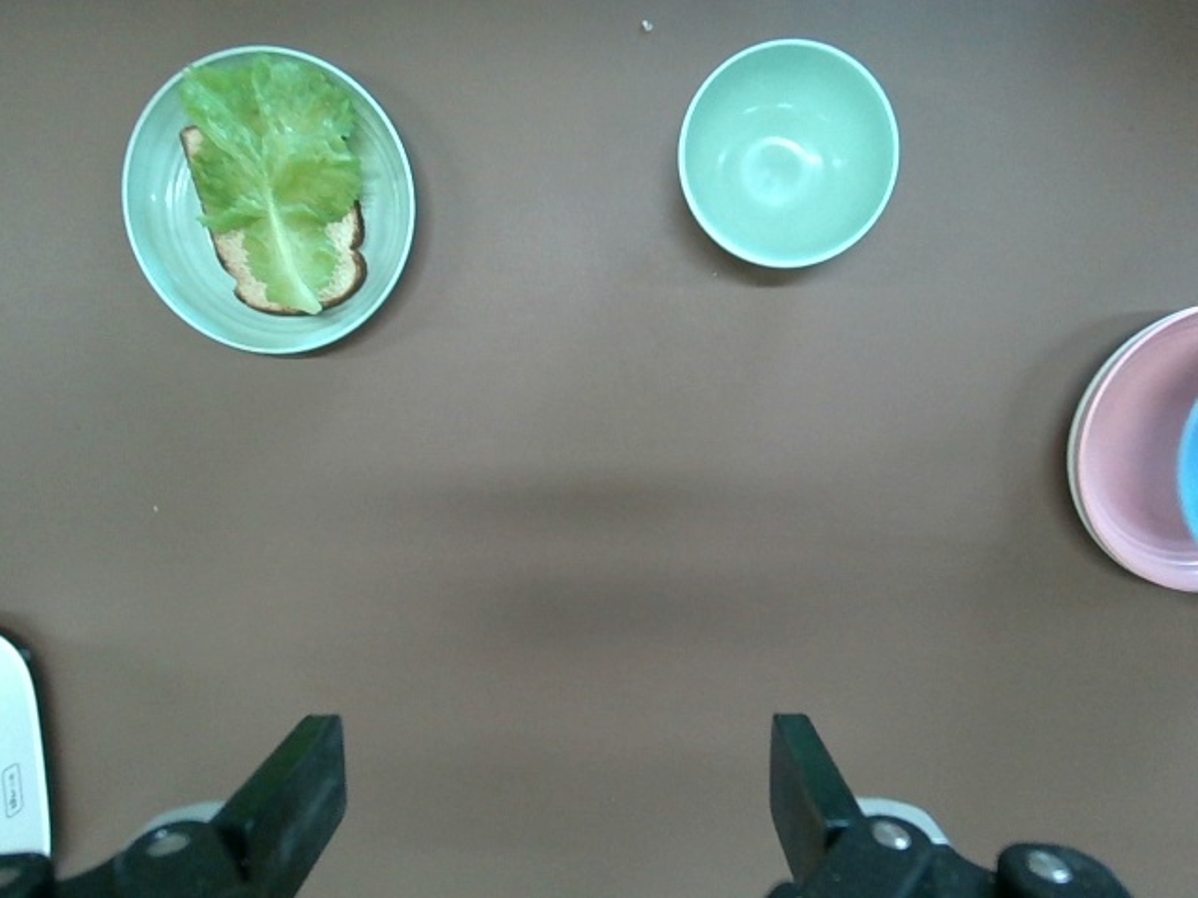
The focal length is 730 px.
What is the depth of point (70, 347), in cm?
52.4
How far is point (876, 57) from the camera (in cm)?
47.8
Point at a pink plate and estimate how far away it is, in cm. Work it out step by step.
Position in the image: (1140, 449)
Opposite edges: (1132, 337), (1132, 571)
Size in pixels = 571 − 337 = 234 px
Real size ≈ 16.1 cm
Distance = focal length × real size ÷ size in pixels = 730 × 16.1 ÷ 234 = 50.2 cm
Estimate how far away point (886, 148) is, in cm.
44.2
